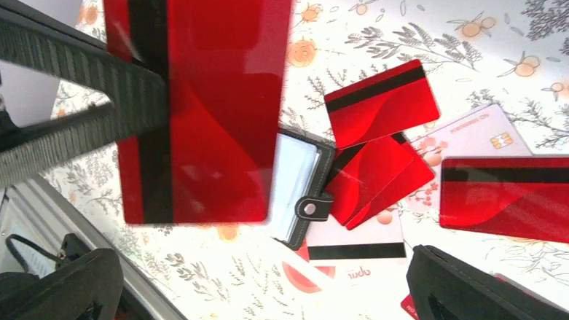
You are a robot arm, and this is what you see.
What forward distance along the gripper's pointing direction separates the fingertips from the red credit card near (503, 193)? 12.3 cm.
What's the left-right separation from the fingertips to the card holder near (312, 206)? Right 3.6 cm.
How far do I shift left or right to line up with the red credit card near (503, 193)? Right 17.0 cm.
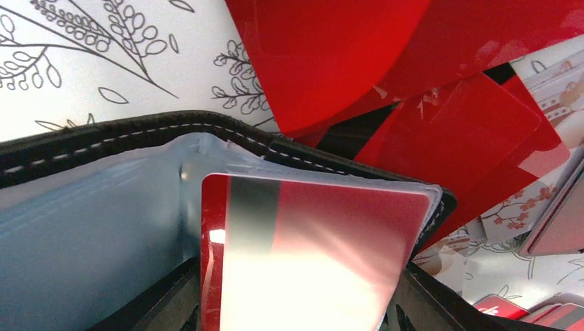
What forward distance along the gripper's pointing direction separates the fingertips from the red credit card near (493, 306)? 2.2 cm.
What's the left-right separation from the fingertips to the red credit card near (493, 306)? Right 8.7 cm.
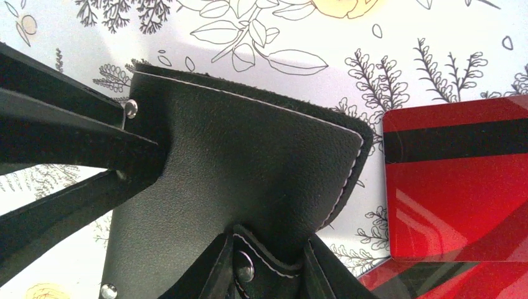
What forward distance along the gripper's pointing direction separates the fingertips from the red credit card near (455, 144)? 0.9 cm.
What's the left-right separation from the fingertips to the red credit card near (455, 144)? Right 6.0 cm.
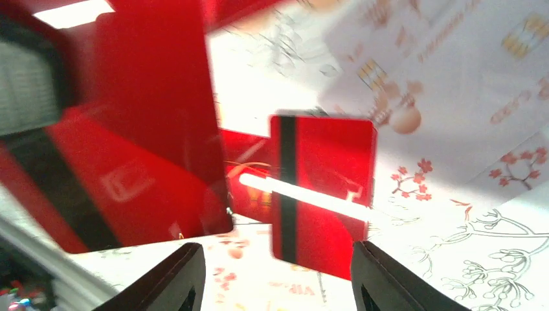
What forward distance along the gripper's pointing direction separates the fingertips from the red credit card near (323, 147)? 5.8 cm.
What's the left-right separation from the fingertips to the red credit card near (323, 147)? Right 2.1 cm.
